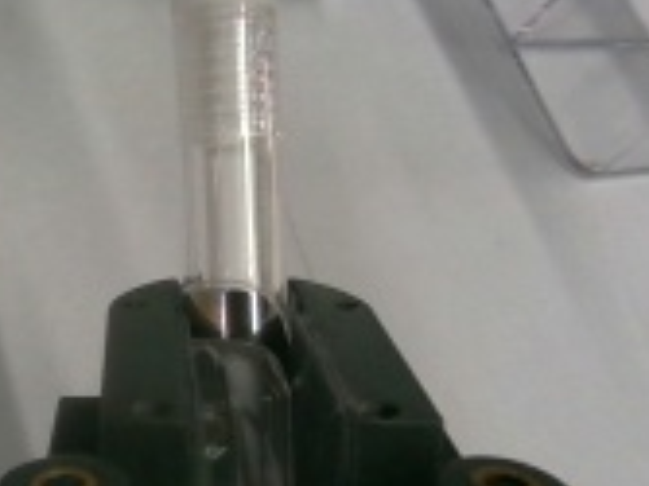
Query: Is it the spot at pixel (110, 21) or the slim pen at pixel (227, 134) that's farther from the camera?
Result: spot at pixel (110, 21)
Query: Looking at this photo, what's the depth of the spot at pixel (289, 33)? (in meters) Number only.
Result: 0.216
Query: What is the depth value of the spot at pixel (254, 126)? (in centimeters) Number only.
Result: 10.0
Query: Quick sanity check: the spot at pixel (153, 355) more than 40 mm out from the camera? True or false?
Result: True.
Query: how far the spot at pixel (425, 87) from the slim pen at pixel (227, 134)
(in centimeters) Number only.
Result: 13.6
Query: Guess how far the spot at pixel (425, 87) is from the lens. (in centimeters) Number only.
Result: 22.8
